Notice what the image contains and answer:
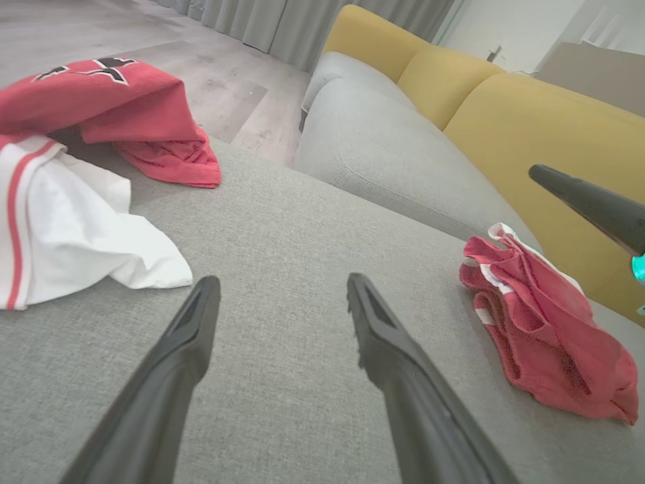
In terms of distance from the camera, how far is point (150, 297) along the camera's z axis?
0.604 feet

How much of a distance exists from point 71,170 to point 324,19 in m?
3.690

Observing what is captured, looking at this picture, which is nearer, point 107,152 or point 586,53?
point 107,152

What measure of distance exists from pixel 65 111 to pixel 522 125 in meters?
1.289

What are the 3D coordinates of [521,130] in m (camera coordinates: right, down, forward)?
(0.640, -0.361, 1.144)

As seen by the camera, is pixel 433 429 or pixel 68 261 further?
pixel 68 261

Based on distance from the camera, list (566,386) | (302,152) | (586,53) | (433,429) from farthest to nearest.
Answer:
(586,53) > (302,152) > (566,386) > (433,429)

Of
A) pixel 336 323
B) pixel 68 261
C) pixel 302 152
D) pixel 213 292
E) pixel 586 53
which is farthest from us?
pixel 586 53

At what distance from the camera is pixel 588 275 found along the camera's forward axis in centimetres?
75.3

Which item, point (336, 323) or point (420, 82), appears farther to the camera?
point (420, 82)

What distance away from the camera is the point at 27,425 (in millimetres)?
117

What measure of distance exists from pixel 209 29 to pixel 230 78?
1543mm

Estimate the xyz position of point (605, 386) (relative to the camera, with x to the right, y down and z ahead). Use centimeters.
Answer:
(20.4, 10.4, 24.9)

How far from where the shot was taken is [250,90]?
6.693 feet

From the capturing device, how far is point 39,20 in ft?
4.775

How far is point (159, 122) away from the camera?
0.840 feet

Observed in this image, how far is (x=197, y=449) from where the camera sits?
14.2cm

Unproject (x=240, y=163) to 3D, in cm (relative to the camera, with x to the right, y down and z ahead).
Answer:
(-9.6, -9.2, 38.1)

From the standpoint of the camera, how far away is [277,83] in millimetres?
2503

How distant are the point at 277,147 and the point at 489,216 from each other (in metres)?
1.009

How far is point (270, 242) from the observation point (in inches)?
10.80

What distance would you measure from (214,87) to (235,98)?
0.141 metres

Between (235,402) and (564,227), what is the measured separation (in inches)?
36.42
